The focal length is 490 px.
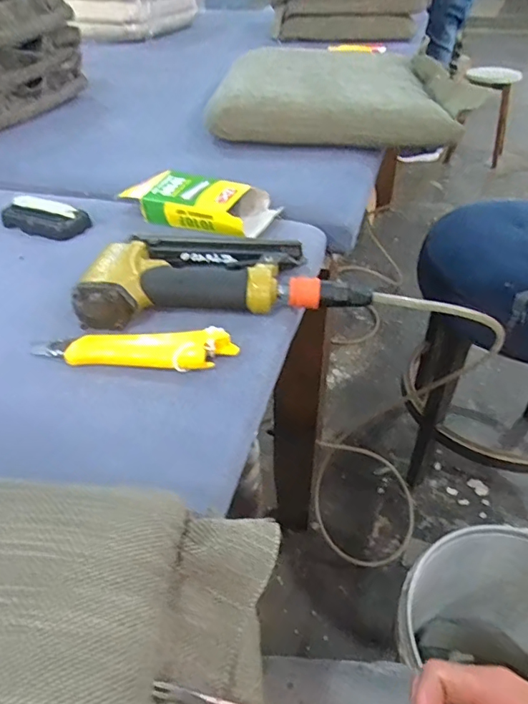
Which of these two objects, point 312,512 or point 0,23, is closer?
point 0,23

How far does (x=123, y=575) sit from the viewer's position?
218 mm

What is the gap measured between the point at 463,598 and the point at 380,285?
1.253m

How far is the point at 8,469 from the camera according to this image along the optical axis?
335 mm

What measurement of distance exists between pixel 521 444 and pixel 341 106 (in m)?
1.035

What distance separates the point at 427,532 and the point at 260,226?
859 millimetres

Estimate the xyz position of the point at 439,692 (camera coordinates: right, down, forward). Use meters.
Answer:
(0.111, 0.215, 0.311)

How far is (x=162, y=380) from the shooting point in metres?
0.389

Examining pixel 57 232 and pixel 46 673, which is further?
pixel 57 232

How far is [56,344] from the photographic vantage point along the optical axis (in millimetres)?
426

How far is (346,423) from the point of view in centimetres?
140.4

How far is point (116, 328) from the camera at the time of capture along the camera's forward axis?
0.435m

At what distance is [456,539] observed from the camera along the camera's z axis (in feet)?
2.463

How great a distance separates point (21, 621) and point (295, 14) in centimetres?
201.9

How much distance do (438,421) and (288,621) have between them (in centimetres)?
51.6

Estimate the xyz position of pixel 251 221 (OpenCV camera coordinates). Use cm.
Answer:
(-1.5, -15.9, 60.4)

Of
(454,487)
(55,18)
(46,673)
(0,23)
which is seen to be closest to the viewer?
(46,673)

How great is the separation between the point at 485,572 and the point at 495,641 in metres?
0.186

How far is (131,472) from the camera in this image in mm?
332

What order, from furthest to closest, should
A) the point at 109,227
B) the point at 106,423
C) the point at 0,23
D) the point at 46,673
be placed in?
1. the point at 0,23
2. the point at 109,227
3. the point at 106,423
4. the point at 46,673

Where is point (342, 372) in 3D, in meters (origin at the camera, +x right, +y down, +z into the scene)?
(0.247, 0.064, 1.557)

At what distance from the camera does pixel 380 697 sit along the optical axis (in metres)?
0.434

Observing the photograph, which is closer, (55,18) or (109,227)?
(109,227)
